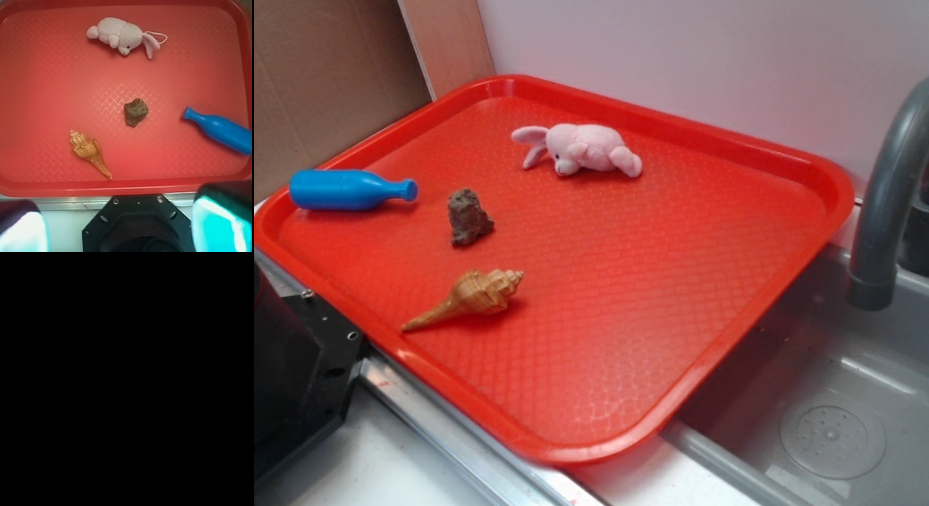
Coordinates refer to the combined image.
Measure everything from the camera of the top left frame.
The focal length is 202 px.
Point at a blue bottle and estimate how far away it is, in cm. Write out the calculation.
Pixel: (223, 131)
Endpoints: (216, 141), (227, 119)
Span in the image = √((227 − 216)² + (141 − 119)²) = 25 px
Actual span ≈ 3.5 cm
Distance from the camera = focal length × actual span ÷ span in the image = 202 × 3.5 ÷ 25 = 28.3 cm
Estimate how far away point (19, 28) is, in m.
0.291
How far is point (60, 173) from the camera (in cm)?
28.5
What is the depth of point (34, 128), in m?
0.285
